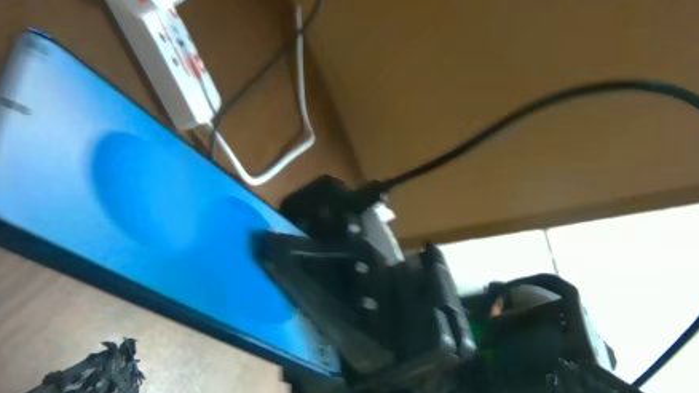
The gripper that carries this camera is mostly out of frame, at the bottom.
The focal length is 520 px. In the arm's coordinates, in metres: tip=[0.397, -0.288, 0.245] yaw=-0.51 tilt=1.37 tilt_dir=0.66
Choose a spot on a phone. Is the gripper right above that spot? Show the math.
Phone: at (90, 192)
Spot straight below the gripper: left of the picture
Offset right in the picture ≈ -0.018 m, ignoring height (the point only appears right of the landing spot because of the viewpoint)
Offset up in the picture ≈ 0.060 m
Picture right, in the arm's axes = (cos(yaw), sin(yaw)) = (cos(-0.51), sin(-0.51)) = (0.873, -0.488)
Picture up, in the arm's axes = (-sin(yaw), cos(yaw)) = (0.488, 0.873)
Move = offset right × picture right + offset up × picture up = -0.018 × (0.873, -0.488) + 0.060 × (0.488, 0.873) = (0.014, 0.061) m
Target = tip + move = (0.397, -0.288) + (0.014, 0.061) = (0.411, -0.227) m
Length of the move = √(0.014² + 0.061²) = 0.063 m
Lined up (within 0.02 m)? 0.063 ≥ 0.02, so no
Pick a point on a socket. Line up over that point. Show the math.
Socket: at (168, 71)
Spot straight below the gripper: left of the picture
Offset right in the picture ≈ 0.094 m
Offset up in the picture ≈ 0.332 m
Picture right, in the arm's axes = (cos(yaw), sin(yaw)) = (cos(-0.51), sin(-0.51)) = (0.873, -0.488)
Picture up, in the arm's axes = (-sin(yaw), cos(yaw)) = (0.488, 0.873)
Move = offset right × picture right + offset up × picture up = 0.094 × (0.873, -0.488) + 0.332 × (0.488, 0.873) = (0.244, 0.244) m
Target = tip + move = (0.397, -0.288) + (0.244, 0.244) = (0.641, -0.044) m
Length of the move = √(0.244² + 0.244²) = 0.345 m
Lined up already (within 0.02 m)? 0.345 ≥ 0.02, so no
